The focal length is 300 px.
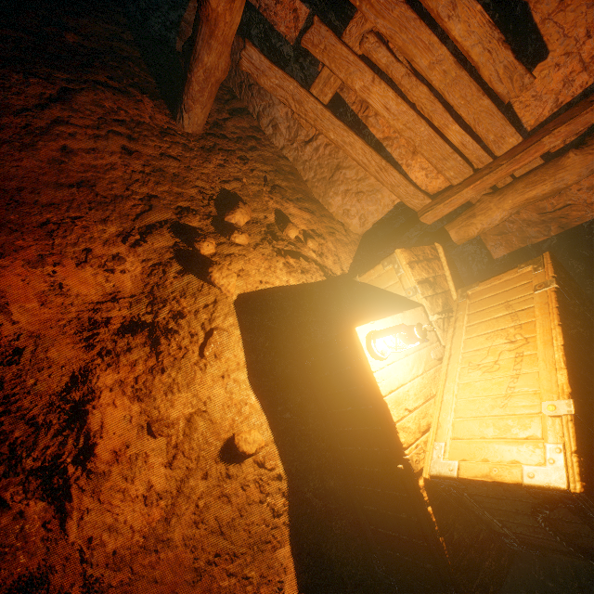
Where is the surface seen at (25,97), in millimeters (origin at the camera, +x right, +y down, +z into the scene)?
(-2278, -1671, 2492)

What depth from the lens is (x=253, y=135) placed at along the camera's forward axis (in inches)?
158

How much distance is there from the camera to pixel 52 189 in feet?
8.11

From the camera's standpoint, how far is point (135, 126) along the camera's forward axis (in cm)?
310

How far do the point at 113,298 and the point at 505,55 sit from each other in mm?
3817

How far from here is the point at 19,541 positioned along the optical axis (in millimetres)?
1655

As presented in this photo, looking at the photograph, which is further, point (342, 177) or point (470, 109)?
point (342, 177)

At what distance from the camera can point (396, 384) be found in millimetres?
2283

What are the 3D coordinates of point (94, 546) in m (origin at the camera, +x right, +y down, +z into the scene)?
(-1.23, 1.51, 1.80)

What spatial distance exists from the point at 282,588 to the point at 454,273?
3.39m

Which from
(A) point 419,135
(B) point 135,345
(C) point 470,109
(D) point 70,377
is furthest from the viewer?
(A) point 419,135

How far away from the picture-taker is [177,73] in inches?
147

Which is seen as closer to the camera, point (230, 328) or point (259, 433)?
point (259, 433)

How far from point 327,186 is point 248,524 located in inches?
148

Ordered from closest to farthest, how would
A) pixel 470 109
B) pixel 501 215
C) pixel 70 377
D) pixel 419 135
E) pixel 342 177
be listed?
pixel 70 377, pixel 470 109, pixel 419 135, pixel 501 215, pixel 342 177

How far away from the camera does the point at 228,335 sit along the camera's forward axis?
2.61 metres

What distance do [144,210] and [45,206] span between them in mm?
726

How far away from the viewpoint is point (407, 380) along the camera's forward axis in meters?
2.37

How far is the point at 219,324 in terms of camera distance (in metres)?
2.61

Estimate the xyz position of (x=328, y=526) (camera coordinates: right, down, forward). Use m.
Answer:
(0.27, 1.97, 2.54)

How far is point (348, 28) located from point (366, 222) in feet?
6.73

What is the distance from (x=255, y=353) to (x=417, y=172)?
9.43 feet

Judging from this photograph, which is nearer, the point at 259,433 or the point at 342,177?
the point at 259,433
